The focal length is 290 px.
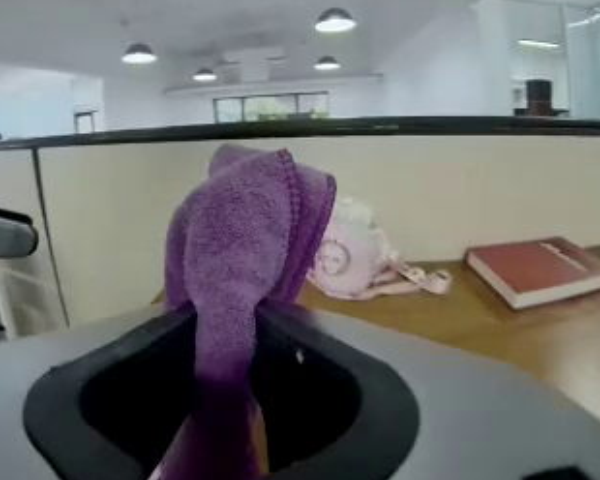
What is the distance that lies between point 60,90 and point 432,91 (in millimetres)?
6538

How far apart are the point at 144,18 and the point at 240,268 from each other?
5.947m

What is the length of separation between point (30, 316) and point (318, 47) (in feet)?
21.537

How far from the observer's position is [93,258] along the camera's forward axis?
696 millimetres

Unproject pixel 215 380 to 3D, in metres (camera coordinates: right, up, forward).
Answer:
(-0.028, -0.052, 0.103)

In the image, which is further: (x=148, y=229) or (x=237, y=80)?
(x=237, y=80)

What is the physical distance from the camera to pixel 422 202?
57.9cm

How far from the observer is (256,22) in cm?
455.9

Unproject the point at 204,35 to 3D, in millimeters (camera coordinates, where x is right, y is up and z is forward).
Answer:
(-1792, 4057, 4631)

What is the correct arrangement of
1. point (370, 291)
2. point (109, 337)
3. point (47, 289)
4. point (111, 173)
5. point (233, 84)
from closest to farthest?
point (109, 337), point (370, 291), point (111, 173), point (47, 289), point (233, 84)

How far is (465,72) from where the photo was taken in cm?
306.7

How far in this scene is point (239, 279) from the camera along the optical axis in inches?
3.87

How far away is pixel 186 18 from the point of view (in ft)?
13.154

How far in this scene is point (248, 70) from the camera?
5731 millimetres

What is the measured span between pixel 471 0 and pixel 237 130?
3316 mm

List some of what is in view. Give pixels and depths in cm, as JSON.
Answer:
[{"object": "cloth", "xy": [242, 328], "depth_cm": 9.8}]

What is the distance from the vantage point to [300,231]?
11.5 centimetres

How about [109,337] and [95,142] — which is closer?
[109,337]
